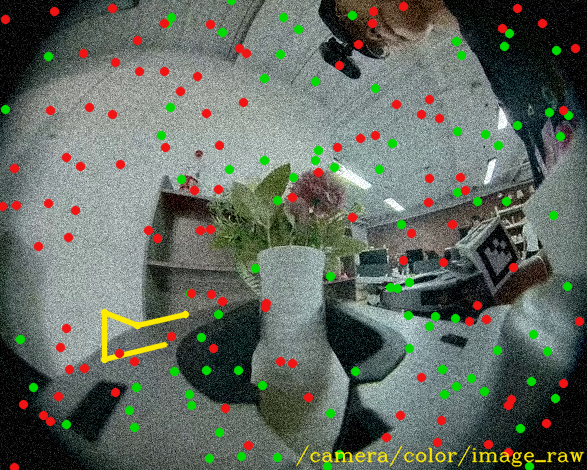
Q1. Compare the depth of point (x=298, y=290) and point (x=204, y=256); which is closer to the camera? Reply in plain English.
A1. Comparing point (x=298, y=290) and point (x=204, y=256), the smaller distance from the camera belongs to point (x=298, y=290).

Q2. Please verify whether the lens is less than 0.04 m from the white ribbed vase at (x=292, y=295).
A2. No

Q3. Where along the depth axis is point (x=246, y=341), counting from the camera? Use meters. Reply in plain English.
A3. Looking through the camera, point (x=246, y=341) is about 0.065 m away.

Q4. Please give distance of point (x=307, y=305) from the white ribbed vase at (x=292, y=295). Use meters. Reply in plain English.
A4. The white ribbed vase at (x=292, y=295) lies at a distance from point (x=307, y=305) of about 0.012 m.

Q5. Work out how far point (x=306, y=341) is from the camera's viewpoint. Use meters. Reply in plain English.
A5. In camera coordinates, point (x=306, y=341) has a depth of 0.072 m.

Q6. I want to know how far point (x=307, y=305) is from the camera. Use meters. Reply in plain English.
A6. From where the picture was taken, point (x=307, y=305) is about 0.078 m away.

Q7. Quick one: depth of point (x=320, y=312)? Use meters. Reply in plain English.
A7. The photo places point (x=320, y=312) at a depth of 0.082 m.

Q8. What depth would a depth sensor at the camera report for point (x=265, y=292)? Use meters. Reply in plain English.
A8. In this image, the depth of point (x=265, y=292) is roughly 0.084 m.

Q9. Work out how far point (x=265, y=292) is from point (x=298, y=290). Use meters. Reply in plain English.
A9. Point (x=298, y=290) lies at a distance from point (x=265, y=292) of about 0.022 m.

